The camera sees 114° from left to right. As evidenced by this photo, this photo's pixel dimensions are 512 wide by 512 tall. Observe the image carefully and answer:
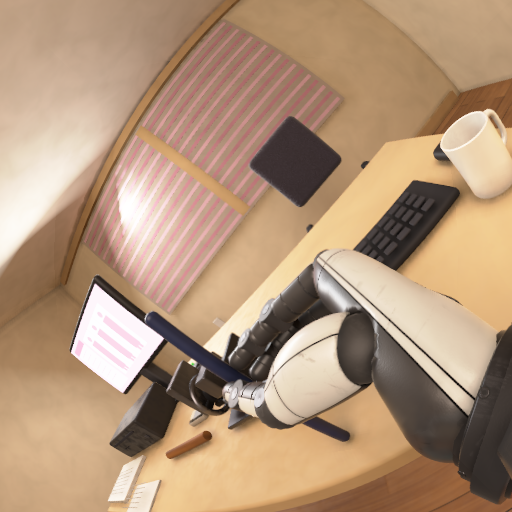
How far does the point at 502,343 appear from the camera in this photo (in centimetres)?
4.8

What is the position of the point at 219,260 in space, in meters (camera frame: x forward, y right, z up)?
(2.811, -0.402, -0.050)

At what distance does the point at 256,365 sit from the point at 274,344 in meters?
0.026

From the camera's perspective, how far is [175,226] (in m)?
2.672

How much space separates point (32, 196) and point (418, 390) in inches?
105.63

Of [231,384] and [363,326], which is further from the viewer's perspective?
[231,384]

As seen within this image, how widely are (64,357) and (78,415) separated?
31.33 inches

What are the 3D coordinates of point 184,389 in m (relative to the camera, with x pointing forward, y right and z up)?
(0.447, -0.141, -0.263)

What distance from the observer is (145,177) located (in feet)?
8.219

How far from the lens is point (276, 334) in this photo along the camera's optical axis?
0.209 m

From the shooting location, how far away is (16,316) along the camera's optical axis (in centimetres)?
226.9

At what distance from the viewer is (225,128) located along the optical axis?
2287 mm

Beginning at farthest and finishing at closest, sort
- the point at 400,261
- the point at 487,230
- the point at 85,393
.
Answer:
the point at 85,393 → the point at 400,261 → the point at 487,230

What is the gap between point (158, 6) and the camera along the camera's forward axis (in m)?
1.272

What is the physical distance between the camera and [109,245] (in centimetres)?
281.9

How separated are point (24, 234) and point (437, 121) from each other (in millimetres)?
4426

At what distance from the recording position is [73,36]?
0.922 metres

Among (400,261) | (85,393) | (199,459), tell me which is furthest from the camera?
(85,393)

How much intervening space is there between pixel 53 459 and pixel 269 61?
181.04 inches

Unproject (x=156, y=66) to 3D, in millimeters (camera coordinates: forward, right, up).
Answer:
(1975, -1011, 1925)

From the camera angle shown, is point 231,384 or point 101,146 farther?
point 101,146

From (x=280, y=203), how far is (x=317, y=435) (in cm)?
240.1

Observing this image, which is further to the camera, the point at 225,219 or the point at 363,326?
the point at 225,219
